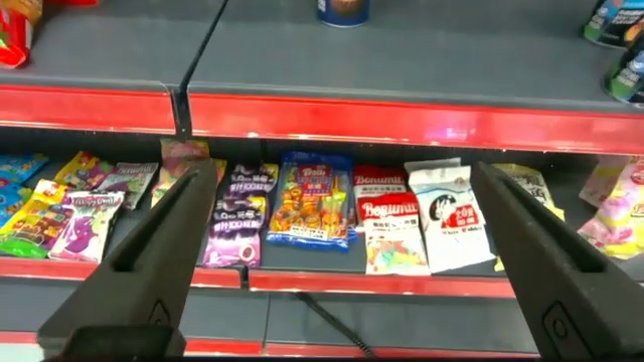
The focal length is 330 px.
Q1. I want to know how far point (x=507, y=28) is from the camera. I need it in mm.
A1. approx. 410 millimeters

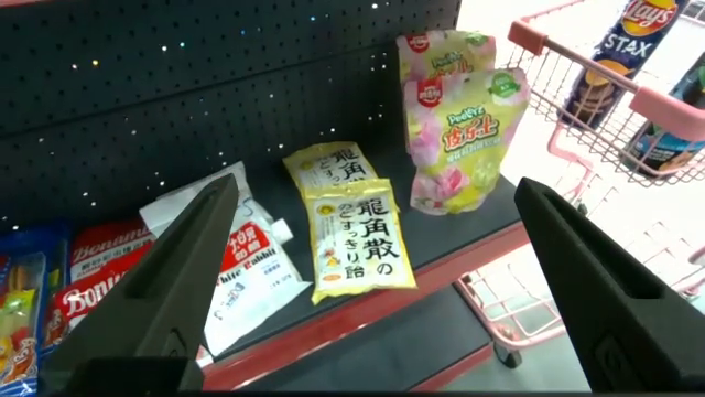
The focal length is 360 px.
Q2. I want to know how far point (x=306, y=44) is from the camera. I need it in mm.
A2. approx. 520 millimeters

